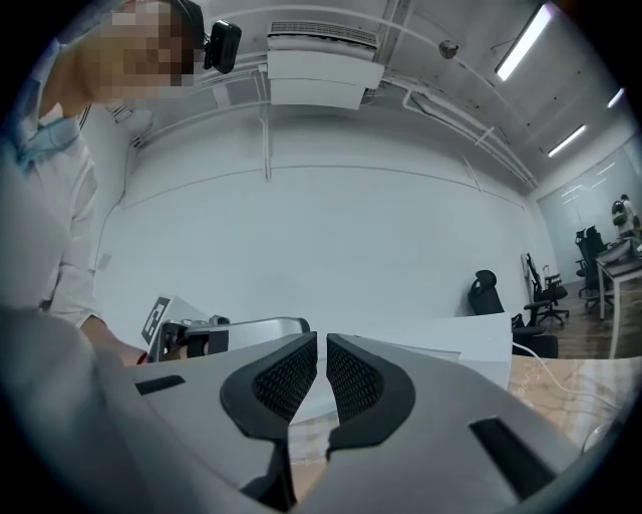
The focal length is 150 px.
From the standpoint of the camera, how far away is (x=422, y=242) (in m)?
1.052

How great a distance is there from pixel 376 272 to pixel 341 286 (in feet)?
0.832

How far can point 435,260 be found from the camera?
103.4cm

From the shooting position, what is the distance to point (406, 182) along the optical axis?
117.3 cm

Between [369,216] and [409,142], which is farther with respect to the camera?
[409,142]

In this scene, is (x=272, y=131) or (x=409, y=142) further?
(x=409, y=142)

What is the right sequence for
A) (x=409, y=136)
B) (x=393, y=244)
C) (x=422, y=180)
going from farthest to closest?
(x=409, y=136), (x=422, y=180), (x=393, y=244)

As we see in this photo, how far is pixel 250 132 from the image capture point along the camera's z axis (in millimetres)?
1093

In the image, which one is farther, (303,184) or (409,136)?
(409,136)

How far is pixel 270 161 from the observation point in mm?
1040

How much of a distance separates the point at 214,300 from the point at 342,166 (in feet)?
4.375

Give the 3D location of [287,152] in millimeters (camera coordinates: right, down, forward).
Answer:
(-278, -868, 1080)

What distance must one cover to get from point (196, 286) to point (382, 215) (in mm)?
1361

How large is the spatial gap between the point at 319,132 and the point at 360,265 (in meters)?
1.278

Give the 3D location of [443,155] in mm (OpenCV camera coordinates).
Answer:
(1597, -1346, 1432)

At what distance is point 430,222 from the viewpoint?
1.110 metres

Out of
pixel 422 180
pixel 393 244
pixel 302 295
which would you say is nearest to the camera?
pixel 302 295

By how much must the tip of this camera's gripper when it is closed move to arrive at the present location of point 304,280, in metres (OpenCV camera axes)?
(-0.093, 0.079, 0.780)

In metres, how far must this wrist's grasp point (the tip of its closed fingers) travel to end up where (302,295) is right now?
0.785

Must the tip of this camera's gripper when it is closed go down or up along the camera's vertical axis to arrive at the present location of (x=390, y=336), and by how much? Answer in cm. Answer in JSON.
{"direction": "down", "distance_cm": 18.4}

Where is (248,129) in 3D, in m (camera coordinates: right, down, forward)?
(-0.692, -1.224, 1.099)

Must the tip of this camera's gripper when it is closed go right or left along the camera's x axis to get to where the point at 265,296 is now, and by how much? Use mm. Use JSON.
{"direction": "left", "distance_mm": 319}

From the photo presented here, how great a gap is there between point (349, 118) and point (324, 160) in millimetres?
806

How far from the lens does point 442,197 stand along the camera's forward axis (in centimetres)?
121.2

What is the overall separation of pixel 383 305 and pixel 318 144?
1385 mm

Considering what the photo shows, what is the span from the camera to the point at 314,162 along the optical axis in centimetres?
108.7

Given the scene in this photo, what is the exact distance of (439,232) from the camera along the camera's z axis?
1103mm
